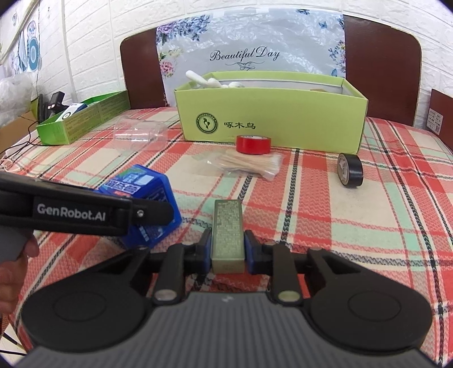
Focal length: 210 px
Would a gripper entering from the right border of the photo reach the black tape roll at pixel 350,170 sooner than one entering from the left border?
Yes.
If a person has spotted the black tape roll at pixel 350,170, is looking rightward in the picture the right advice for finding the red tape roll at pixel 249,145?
No.
